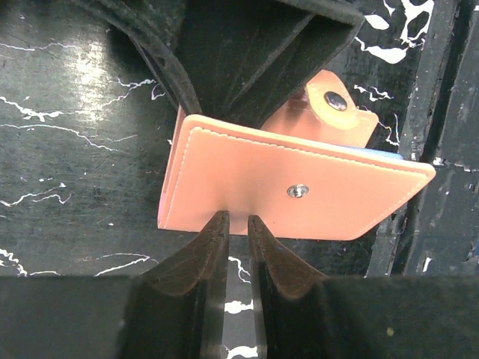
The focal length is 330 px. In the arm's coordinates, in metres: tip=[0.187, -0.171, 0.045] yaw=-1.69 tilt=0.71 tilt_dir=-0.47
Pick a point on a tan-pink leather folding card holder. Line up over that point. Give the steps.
Tan-pink leather folding card holder: pixel (279, 172)
Going straight down, the gripper lands at: (235, 219)
Offset right in the image ≈ 0.013 m
Offset up in the image ≈ 0.025 m
Image right, in the arm's axes = (cos(yaw), sin(yaw)) = (cos(-1.69), sin(-1.69)) = (-0.119, -0.993)
Image up, in the arm's axes = (-sin(yaw), cos(yaw)) = (0.993, -0.119)
Move = offset right × image right + offset up × image up = 0.013 × (-0.119, -0.993) + 0.025 × (0.993, -0.119) = (0.023, -0.016) m
New position = tip + move = (0.187, -0.171) + (0.023, -0.016) = (0.210, -0.187) m
Distance to move = √(0.023² + (-0.016)²) = 0.028 m
Already lined up (within 0.02 m)? 0.028 ≥ 0.02, so no
